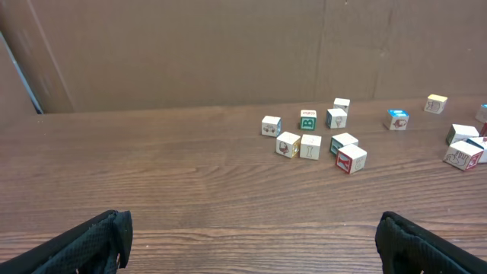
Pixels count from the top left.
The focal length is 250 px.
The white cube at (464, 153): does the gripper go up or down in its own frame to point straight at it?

down

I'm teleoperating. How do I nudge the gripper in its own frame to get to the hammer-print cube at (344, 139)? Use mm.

right: 161 / down: 105 / forward: 285

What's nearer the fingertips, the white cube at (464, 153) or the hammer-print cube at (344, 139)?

hammer-print cube

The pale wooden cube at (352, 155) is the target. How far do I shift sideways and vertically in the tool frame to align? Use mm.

right: 159 / down: 110

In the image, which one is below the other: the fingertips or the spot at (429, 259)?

the spot at (429, 259)

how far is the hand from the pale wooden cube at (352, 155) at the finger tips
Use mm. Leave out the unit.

309

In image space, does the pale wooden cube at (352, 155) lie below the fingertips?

no

